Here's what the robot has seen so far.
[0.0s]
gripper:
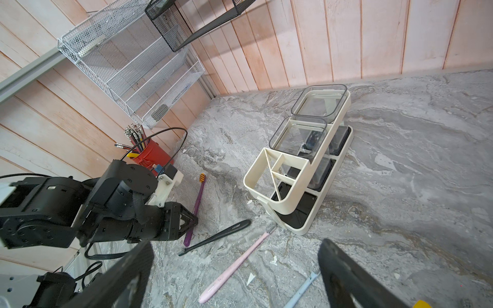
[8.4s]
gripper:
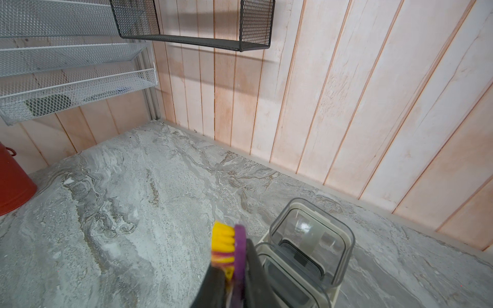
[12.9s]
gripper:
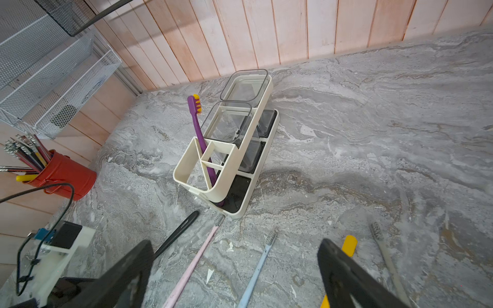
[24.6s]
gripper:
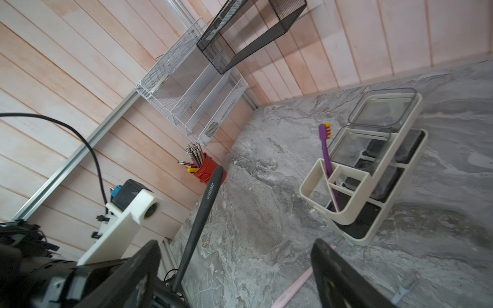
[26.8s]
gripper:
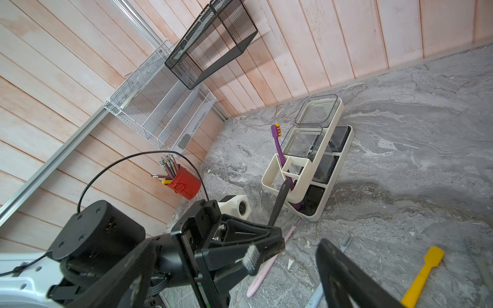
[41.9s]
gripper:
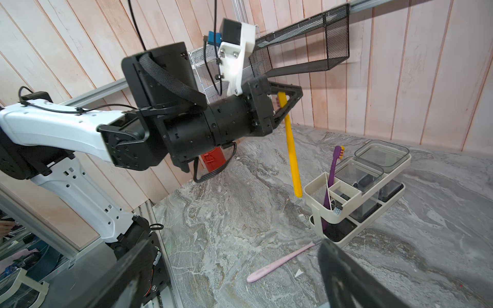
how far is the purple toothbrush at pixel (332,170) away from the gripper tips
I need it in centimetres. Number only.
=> 33.8
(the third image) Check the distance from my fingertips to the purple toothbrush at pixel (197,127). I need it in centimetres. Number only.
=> 19.3
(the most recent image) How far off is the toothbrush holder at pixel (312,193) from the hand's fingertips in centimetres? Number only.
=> 33.1
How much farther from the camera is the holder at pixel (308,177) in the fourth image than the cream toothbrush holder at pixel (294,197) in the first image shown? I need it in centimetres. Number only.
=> 7.1
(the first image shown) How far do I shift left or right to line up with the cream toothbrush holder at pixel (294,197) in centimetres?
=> right 7.7
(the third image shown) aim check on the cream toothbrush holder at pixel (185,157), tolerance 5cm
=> no
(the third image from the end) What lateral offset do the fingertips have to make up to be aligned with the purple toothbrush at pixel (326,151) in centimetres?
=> right 14.7
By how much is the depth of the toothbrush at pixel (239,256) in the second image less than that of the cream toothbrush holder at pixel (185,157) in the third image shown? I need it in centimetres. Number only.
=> 19.3
